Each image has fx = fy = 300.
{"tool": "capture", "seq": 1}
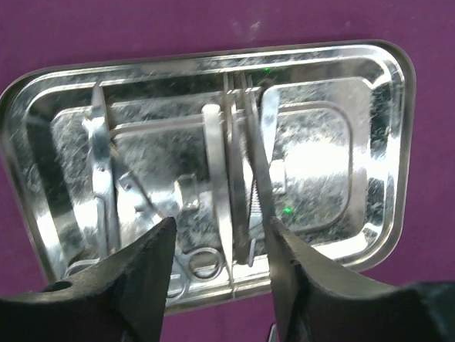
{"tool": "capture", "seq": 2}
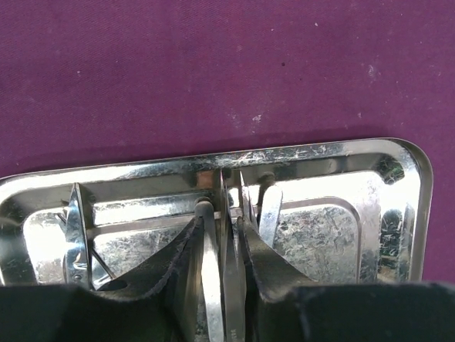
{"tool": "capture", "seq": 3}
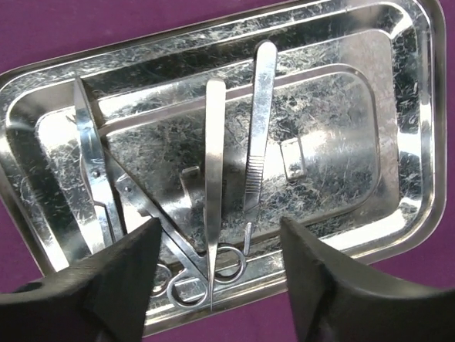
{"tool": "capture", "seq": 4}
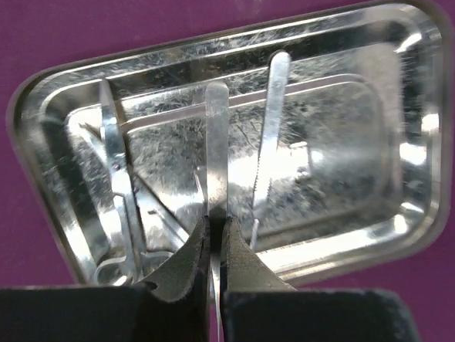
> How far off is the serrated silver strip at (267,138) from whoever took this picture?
about 18.2 cm
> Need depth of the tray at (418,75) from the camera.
about 18.0 cm
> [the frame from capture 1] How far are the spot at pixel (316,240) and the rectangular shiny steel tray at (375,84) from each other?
about 11.7 cm
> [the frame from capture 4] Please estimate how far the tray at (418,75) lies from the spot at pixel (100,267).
about 23.4 cm
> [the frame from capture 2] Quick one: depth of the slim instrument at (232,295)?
about 17.2 cm
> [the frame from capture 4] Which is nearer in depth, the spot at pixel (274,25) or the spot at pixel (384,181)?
the spot at pixel (274,25)
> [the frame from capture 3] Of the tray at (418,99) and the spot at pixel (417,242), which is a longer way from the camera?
the spot at pixel (417,242)
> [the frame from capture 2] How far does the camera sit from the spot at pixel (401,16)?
about 15.4 cm
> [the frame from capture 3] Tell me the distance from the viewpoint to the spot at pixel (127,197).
about 17.1 cm
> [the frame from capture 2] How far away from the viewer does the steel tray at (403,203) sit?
about 18.1 cm
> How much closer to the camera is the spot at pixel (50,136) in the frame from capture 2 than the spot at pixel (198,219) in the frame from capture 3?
3.7 cm
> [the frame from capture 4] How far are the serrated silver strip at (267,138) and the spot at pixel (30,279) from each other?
about 17.5 cm
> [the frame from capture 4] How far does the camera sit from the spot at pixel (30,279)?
about 19.4 cm
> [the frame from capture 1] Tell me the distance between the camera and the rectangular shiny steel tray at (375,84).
about 19.4 cm
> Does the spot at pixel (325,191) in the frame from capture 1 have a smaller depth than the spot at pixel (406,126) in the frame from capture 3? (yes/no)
no
